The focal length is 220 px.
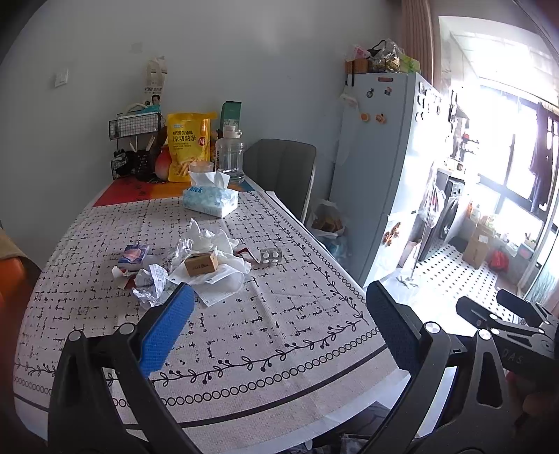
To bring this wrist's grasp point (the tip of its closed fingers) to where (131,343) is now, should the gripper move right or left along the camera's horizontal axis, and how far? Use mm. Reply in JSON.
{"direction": "left", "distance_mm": 54}

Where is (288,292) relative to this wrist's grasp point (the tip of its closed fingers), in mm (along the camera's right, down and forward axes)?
(17, 82, 222)

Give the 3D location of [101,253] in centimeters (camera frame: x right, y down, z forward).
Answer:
(-39.7, 6.5, 35.5)

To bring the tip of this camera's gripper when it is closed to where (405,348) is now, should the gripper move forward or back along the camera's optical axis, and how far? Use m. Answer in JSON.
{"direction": "back", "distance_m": 0.066}

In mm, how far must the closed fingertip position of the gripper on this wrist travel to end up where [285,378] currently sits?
174

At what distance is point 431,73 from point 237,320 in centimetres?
184.4

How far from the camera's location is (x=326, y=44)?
1.033 meters

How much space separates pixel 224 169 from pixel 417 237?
1705mm

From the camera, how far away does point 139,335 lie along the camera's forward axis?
2.43 inches

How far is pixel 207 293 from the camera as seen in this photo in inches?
12.75

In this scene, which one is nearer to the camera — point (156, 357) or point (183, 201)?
point (156, 357)

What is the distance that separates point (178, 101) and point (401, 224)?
1.540m

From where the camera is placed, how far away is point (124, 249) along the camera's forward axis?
0.384m

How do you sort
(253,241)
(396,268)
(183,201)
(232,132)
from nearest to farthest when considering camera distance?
(253,241) < (183,201) < (232,132) < (396,268)

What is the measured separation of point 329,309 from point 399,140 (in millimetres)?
1074

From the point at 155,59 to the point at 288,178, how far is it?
3.156 ft

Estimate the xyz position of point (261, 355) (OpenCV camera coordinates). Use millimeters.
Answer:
(-23, 170, 240)

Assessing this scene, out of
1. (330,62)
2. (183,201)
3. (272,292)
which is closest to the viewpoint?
(272,292)

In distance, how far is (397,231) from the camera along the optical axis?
129.4 cm

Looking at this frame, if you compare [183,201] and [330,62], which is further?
[330,62]

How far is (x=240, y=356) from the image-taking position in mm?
235

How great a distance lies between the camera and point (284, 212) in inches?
25.47

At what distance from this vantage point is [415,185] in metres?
1.185

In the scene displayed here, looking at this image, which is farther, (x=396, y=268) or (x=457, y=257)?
(x=457, y=257)

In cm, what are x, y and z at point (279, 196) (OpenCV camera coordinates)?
(0.4, -14.6, 111.9)

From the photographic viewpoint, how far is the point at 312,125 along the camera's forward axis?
1279mm

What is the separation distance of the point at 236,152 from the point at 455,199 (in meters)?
2.057
